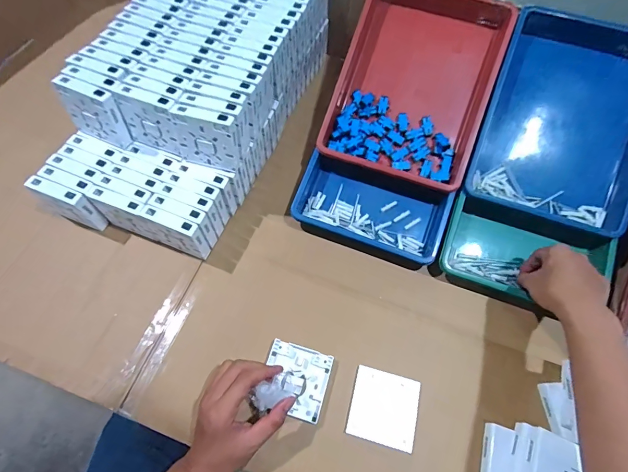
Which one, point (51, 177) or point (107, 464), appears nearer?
point (107, 464)

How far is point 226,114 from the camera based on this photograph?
1.527 feet

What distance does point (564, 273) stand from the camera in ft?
1.413

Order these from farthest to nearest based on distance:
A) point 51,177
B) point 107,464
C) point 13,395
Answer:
point 13,395, point 51,177, point 107,464

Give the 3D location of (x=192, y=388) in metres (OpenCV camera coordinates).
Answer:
(-0.171, 0.215, 0.494)

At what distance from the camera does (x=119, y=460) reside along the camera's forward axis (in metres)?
0.466

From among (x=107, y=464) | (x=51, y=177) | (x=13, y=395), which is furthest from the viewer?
(x=13, y=395)

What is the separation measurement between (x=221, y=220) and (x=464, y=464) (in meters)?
0.481

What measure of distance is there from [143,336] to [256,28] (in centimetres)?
49.1

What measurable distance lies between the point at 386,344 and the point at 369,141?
32.8 cm

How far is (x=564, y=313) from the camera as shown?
407 mm

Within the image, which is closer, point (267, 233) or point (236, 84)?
point (236, 84)

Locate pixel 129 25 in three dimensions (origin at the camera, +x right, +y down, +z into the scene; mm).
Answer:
(-283, -322, 536)

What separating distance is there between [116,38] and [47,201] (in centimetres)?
26.3

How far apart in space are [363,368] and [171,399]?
0.268 m

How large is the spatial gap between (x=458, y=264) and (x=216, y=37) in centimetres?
51.0

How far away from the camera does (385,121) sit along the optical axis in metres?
0.588

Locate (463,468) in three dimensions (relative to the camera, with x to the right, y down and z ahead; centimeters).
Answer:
(19.0, 29.4, 44.4)

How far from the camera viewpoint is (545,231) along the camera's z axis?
56.0 cm

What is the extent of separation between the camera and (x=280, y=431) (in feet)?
1.504

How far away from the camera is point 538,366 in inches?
19.74

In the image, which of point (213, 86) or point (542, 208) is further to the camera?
point (542, 208)

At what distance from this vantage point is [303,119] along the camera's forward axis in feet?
2.270
